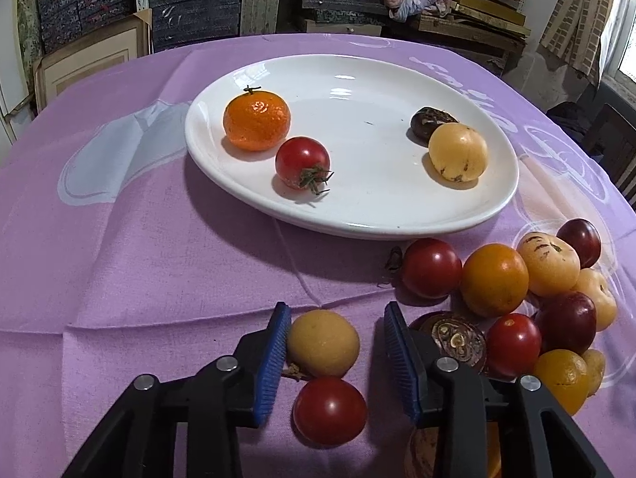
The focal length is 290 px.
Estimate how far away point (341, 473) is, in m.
0.087
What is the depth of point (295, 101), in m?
0.248
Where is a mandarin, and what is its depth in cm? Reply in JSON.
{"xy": [256, 120], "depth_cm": 16.7}
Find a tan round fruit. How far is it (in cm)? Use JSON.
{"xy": [322, 342], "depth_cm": 10.2}
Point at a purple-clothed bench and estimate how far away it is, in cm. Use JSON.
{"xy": [127, 255], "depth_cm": 13.7}
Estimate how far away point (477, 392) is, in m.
0.061
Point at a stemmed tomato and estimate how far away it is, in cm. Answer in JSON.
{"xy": [303, 163], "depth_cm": 15.0}
